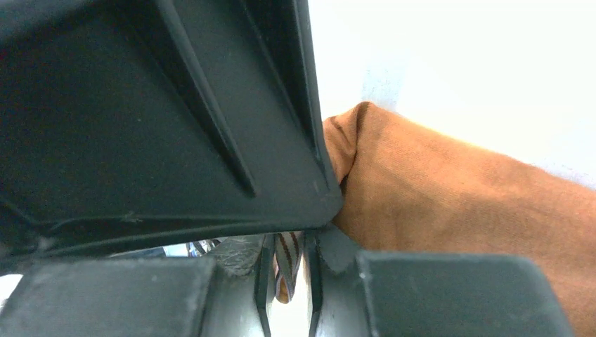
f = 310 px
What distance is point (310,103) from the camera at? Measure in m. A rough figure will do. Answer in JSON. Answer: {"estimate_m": 0.07}
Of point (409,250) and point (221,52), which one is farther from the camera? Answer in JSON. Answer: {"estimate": "point (409,250)"}
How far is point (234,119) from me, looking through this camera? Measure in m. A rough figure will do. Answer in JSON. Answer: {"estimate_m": 0.07}
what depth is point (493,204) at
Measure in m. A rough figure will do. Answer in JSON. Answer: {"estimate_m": 0.08}
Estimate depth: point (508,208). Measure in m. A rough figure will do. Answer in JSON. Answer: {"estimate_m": 0.08}
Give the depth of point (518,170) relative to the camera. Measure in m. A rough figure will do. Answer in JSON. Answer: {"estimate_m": 0.08}
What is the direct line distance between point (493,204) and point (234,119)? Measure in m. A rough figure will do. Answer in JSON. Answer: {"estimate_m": 0.07}
